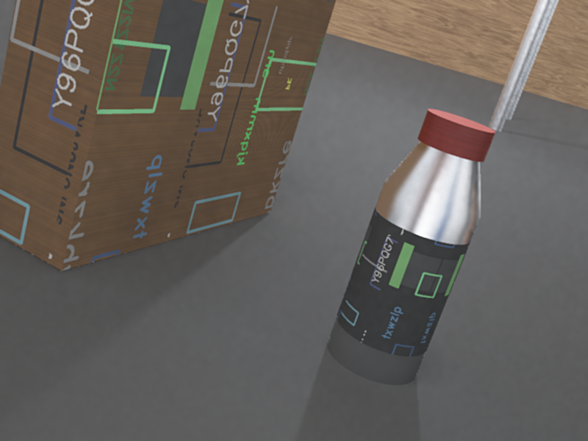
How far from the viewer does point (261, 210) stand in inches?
19.39

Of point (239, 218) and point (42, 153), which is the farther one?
point (239, 218)

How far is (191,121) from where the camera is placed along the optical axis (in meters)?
0.37

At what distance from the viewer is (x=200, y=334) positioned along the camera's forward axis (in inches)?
12.38

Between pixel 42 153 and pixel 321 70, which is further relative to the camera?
pixel 321 70

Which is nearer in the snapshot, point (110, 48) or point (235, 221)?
point (110, 48)

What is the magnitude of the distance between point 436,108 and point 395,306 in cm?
131.5

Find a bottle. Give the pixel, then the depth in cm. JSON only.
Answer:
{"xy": [412, 252], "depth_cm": 30.4}

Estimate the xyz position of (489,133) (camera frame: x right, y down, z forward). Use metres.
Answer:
(0.081, -0.036, 0.299)

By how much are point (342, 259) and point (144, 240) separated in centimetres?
13.8

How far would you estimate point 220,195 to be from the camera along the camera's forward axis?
17.03 inches

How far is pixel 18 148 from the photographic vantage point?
0.33 metres

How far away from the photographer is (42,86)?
319 millimetres

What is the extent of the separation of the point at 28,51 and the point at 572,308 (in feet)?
1.29

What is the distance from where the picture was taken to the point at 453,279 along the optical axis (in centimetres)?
31.9

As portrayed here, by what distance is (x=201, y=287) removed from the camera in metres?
0.36

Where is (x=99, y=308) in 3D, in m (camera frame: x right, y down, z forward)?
(-0.083, 0.037, 0.310)

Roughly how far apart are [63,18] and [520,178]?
2.625 ft
